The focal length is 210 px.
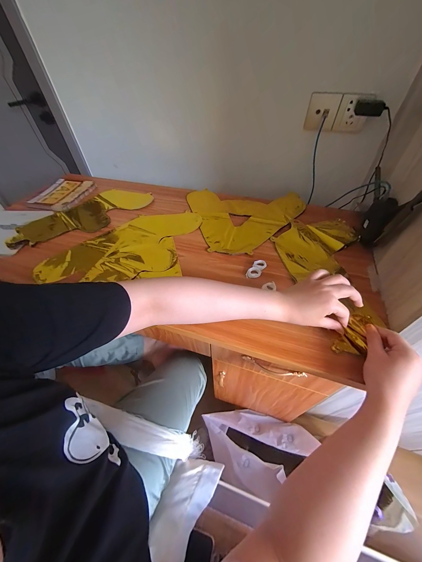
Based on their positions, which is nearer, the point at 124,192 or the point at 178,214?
the point at 178,214

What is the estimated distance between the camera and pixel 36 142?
3.718 feet

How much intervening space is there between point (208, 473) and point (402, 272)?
620mm

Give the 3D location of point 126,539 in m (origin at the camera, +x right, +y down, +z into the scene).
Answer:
(-0.088, 0.268, 0.219)

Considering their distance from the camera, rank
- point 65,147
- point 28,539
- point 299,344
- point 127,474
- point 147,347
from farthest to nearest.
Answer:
point 65,147, point 147,347, point 299,344, point 127,474, point 28,539

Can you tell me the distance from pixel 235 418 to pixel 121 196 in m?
0.942

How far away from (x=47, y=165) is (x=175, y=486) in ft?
5.484

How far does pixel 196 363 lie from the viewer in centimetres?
60.3

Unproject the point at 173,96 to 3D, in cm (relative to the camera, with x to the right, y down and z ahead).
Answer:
(-12.1, -59.7, 68.4)

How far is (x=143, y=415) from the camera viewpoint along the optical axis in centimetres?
48.3

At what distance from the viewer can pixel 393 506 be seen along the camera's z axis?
645mm

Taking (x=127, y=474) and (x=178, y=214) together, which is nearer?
(x=127, y=474)

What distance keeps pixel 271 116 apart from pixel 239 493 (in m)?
1.065

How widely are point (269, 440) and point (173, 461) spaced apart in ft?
1.265

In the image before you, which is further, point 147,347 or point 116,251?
point 147,347

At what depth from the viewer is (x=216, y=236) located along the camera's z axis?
608 mm

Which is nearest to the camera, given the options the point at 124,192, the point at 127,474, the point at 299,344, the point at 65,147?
the point at 127,474

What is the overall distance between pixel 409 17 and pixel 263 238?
73.9 centimetres

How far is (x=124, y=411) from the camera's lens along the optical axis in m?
0.499

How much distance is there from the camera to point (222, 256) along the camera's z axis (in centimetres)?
55.4

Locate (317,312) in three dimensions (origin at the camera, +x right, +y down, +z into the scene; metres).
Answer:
(0.185, 0.055, 0.366)

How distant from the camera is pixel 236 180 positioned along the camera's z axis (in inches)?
36.33

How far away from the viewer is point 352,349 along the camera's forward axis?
38.1cm
